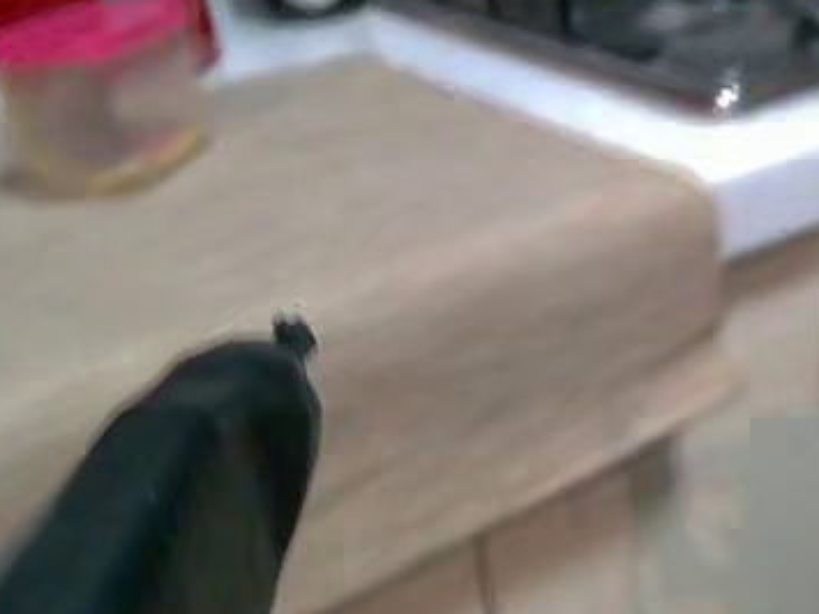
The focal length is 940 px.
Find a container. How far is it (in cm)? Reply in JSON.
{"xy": [95, 79], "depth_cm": 37.7}
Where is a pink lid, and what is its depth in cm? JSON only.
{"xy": [79, 33], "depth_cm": 39.3}
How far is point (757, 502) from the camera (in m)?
0.470
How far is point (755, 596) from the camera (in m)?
0.502
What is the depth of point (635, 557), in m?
0.440
